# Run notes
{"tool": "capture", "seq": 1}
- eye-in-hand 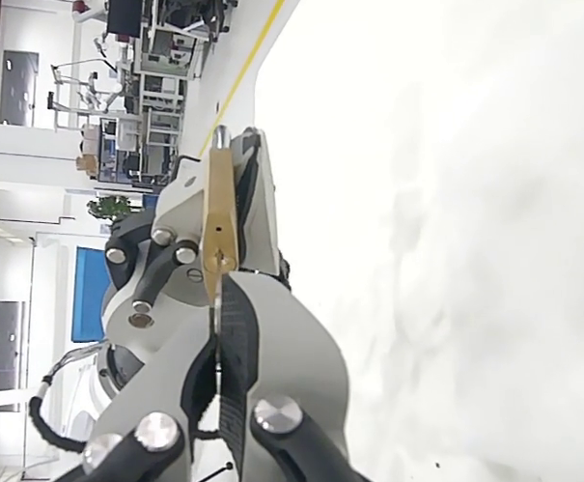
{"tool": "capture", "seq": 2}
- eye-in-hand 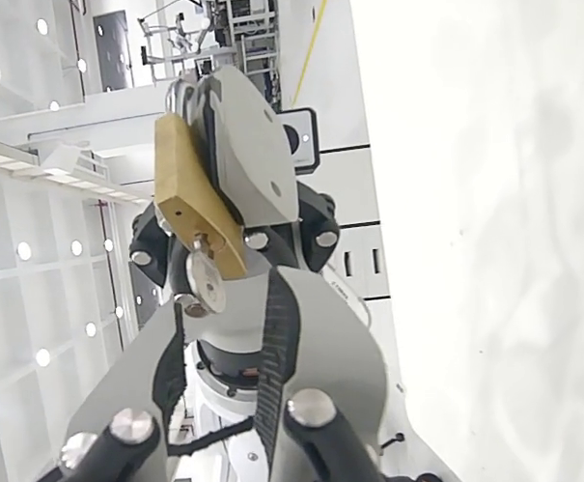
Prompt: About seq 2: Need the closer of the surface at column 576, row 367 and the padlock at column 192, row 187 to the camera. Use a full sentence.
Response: From the camera's viewpoint, the closer of the surface at column 576, row 367 and the padlock at column 192, row 187 is the padlock at column 192, row 187.

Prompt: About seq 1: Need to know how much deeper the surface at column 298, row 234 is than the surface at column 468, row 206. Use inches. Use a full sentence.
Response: Subtracting the depth of the surface at column 468, row 206 from that of the surface at column 298, row 234 gives 9.2 inches.

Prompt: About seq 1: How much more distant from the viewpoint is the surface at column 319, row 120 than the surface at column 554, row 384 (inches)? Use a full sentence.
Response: The difference in camera distance, the surface at column 319, row 120 minus the surface at column 554, row 384, is 10.2 inches.

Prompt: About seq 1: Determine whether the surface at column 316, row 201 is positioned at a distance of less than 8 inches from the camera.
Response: No.

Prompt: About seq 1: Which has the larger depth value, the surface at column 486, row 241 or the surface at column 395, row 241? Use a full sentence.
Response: Of the surface at column 486, row 241 and the surface at column 395, row 241, the one sitting further away is the surface at column 395, row 241.

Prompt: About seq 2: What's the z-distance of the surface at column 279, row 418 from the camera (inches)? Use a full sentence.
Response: The estimated depth of the surface at column 279, row 418 from the camera is 4.1 inches.

